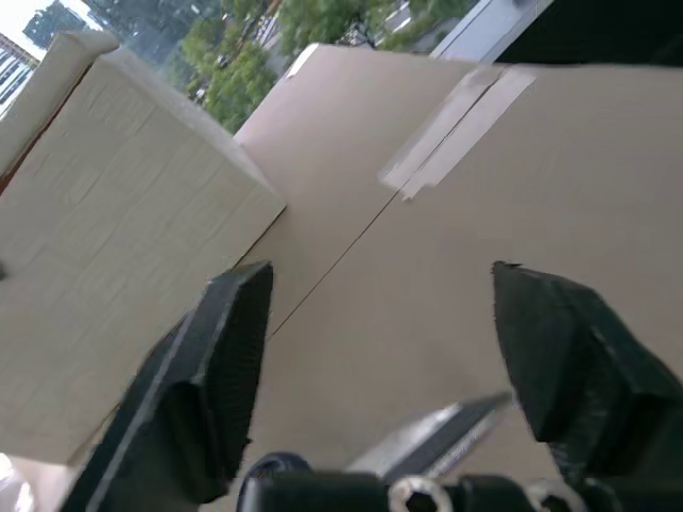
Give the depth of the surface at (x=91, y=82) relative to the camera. Approximately 26.6cm.
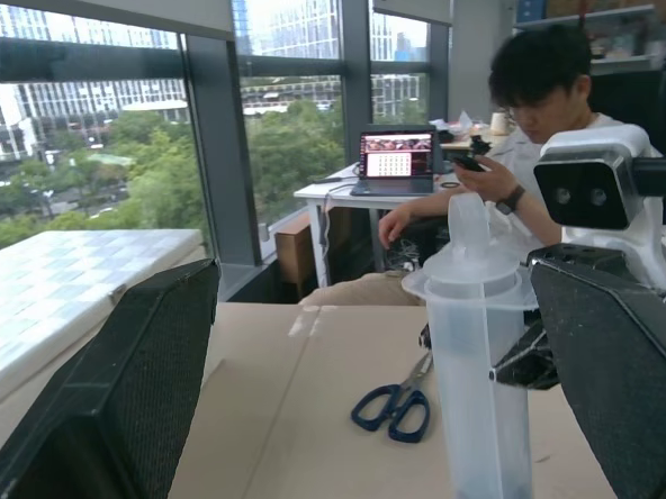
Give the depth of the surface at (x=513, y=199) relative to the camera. Approximately 91.3cm.
